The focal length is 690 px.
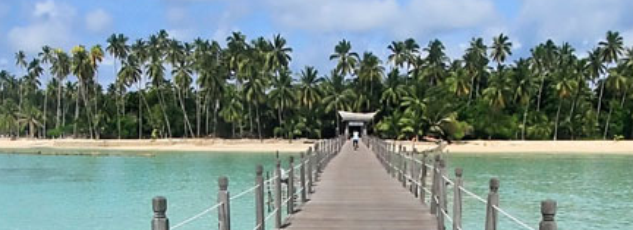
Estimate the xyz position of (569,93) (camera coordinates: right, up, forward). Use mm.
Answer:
(24727, 2192, 65242)

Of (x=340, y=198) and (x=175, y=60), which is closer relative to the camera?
(x=340, y=198)

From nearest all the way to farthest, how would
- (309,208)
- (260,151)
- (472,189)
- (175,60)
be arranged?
(309,208) < (472,189) < (260,151) < (175,60)

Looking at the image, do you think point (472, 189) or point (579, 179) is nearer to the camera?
point (472, 189)

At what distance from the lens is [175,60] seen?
76049 millimetres

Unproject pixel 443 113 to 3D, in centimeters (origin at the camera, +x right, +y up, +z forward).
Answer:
(1203, 15, 6451)

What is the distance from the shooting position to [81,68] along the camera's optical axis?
3088 inches

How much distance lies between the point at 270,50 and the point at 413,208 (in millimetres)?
65102

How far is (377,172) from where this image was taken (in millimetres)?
22453

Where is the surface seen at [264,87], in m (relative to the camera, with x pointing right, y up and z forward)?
(-5.34, 2.89, 72.96)

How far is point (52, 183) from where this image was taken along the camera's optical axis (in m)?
31.8

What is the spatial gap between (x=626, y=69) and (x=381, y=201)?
201ft

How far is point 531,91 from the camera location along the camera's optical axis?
67.4m

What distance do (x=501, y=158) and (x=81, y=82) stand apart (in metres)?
53.4

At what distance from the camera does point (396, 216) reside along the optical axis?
37.9 feet

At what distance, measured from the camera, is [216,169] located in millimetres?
39553

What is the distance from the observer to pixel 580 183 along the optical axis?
28257mm

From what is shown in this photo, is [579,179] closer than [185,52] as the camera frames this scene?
Yes

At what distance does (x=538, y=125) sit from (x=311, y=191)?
185 feet

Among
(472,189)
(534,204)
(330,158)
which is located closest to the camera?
(534,204)

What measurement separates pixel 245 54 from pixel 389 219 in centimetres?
6471

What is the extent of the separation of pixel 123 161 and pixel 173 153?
507 inches

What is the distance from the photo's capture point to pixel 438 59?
251 feet
